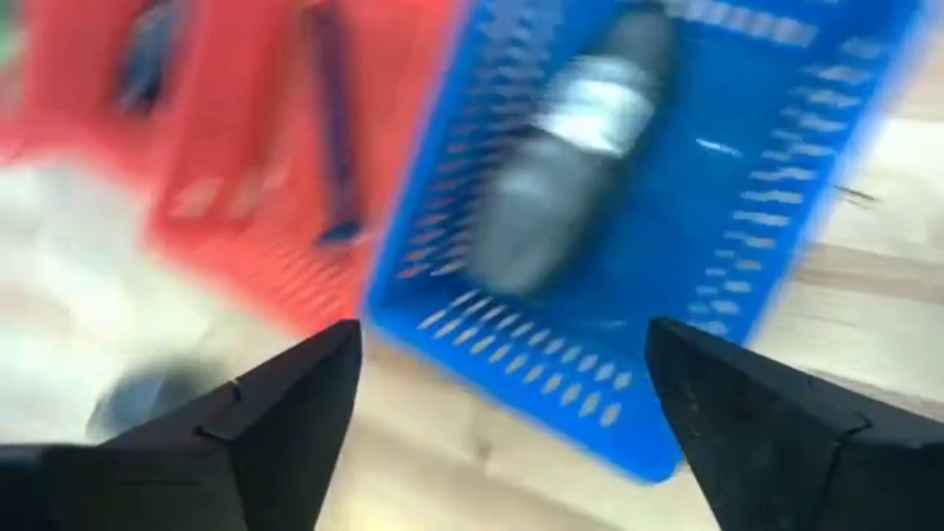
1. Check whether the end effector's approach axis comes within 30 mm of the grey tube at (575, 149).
No.
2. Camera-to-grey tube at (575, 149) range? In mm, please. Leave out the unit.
159
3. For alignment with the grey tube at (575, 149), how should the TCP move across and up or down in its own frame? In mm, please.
right by 24, up by 36
